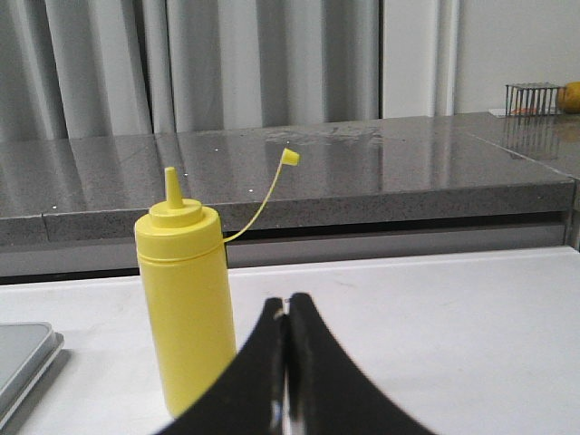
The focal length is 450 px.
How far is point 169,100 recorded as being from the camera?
116.8 cm

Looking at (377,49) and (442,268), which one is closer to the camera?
(442,268)

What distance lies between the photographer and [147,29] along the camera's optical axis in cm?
111.2

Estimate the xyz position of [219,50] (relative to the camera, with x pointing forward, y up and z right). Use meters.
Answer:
(1.186, 0.415, -0.178)

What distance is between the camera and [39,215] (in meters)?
0.573

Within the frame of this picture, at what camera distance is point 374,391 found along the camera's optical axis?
71mm

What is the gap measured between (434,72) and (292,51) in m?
0.367

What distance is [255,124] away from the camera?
1.203 metres

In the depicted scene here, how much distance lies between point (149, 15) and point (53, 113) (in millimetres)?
362

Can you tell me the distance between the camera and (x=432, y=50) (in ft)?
3.659

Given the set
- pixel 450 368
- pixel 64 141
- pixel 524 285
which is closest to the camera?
pixel 450 368

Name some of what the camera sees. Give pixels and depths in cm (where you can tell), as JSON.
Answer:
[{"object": "small wire rack", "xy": [532, 97]}, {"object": "bottle", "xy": [186, 306], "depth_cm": 31.4}]

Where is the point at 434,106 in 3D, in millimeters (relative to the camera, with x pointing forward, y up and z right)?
(1167, 262, 384)

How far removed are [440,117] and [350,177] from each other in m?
0.593

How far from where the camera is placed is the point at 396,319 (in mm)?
479

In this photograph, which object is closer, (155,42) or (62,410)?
(62,410)

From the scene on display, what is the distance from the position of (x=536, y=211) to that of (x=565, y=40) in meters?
0.787

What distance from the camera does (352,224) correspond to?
0.618 meters
